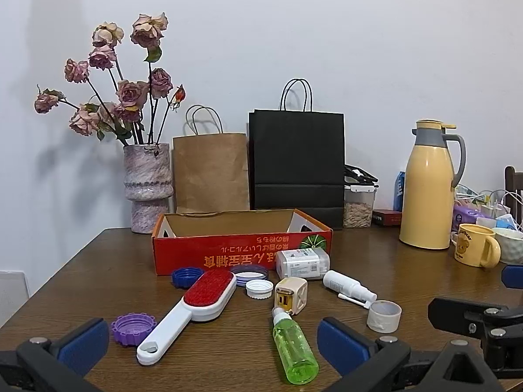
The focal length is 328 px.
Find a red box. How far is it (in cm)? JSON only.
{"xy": [242, 250], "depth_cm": 57.3}
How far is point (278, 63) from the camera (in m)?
0.857
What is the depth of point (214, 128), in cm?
91.0
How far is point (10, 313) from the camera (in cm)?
104.2
